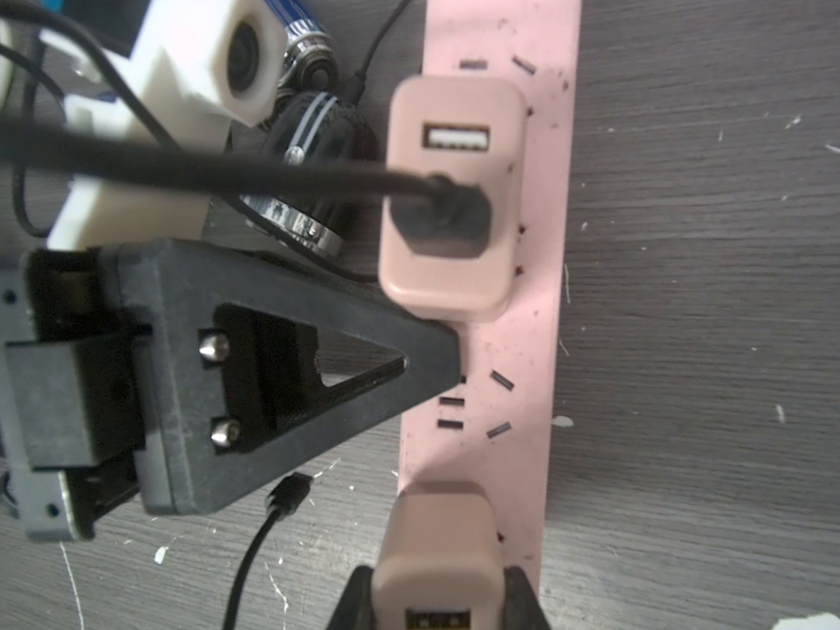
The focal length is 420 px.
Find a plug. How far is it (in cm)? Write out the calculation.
Pixel: (437, 576)
Edge pixels: (372, 602), (502, 602)
Span in pixels = 502 - 372 = 130 px
Physical span ≈ 2.5 cm
Distance from the camera = focal length · physical span / span in pixels = 420 · 2.5 / 130 = 8.1 cm
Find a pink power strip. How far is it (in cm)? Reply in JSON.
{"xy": [501, 11], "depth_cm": 11.4}
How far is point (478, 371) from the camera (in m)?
0.120
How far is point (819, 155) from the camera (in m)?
0.163
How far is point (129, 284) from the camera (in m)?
0.100
